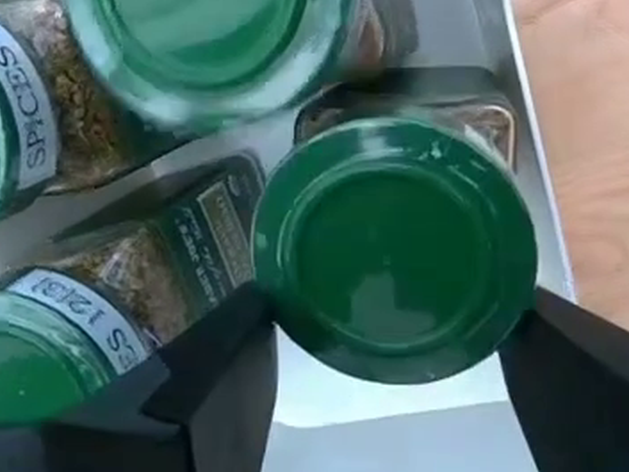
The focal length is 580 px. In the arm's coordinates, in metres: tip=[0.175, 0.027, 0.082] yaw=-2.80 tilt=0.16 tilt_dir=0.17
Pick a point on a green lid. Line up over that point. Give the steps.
Green lid: at (289, 301)
Spot straight below the gripper: (380, 309)
Offset right in the image: about -0.013 m
Offset up in the image: about 0.011 m
Image right, in the arm's axes = (cos(yaw), sin(yaw)) = (cos(-2.80), sin(-2.80)) = (-0.942, -0.335)
Image up, in the arm's axes = (-sin(yaw), cos(yaw)) = (0.335, -0.942)
Move = offset right * image right + offset up * image up = -0.013 * (-0.942, -0.335) + 0.011 * (0.335, -0.942) = (0.016, -0.006) m
New position = tip + move = (0.175, 0.027) + (0.016, -0.006) = (0.191, 0.021) m
Distance to move = sqrt(0.016^2 + (-0.006)^2) = 0.017 m
Lined up to begin with (within 0.02 m)? 0.017 < 0.02, so yes
